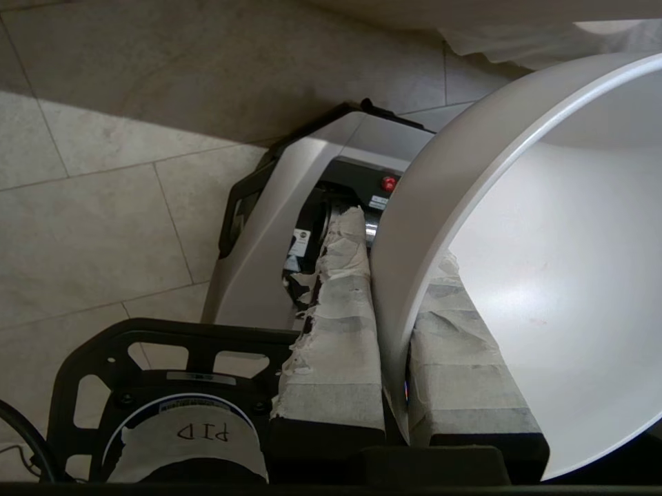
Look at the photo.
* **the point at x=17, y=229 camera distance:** 1.023 m
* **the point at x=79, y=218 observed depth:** 1.042 m
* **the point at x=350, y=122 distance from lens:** 0.858 m
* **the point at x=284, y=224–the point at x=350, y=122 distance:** 0.237 m
